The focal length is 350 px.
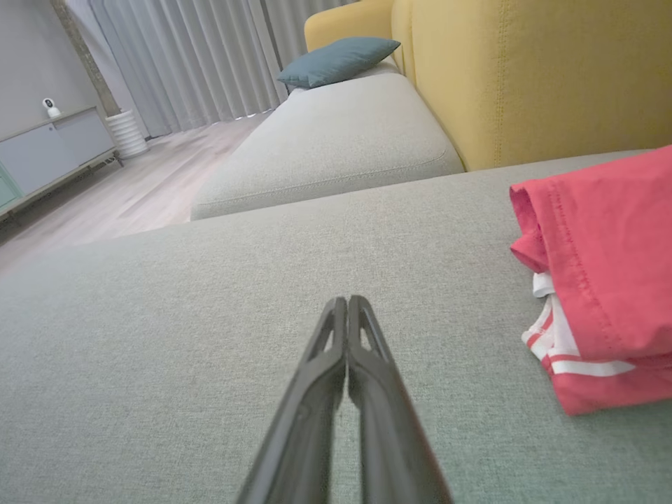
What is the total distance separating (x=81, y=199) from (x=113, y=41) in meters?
2.146

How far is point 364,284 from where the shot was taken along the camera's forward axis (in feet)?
0.910

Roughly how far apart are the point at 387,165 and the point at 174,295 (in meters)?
0.442

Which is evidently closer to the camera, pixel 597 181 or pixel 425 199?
pixel 597 181

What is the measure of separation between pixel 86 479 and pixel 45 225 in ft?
8.199

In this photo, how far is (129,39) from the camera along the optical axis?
3.560 metres

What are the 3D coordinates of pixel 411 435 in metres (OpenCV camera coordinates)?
(0.013, 0.032, 0.058)

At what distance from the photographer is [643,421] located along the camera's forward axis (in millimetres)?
155

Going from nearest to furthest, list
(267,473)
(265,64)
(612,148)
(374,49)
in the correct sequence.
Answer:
(267,473) < (612,148) < (374,49) < (265,64)

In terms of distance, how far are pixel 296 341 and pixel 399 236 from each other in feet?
0.476

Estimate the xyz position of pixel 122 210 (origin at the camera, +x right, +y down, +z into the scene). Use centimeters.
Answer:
(-120.4, -23.3, 198.0)

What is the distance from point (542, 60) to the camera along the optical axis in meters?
0.472

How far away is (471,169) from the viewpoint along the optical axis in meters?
0.648

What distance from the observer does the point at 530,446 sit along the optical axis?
15.9 cm

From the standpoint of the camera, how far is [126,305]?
341 mm

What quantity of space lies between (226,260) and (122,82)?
4.371 metres

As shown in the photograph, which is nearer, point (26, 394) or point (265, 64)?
point (26, 394)

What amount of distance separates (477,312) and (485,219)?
0.126 meters

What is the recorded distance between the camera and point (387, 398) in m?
0.066

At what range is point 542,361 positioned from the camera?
0.183 m

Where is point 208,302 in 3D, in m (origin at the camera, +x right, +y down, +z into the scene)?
(-0.113, 0.045, 0.309)

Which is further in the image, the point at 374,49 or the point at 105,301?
the point at 374,49

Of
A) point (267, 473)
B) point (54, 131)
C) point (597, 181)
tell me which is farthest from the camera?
point (54, 131)
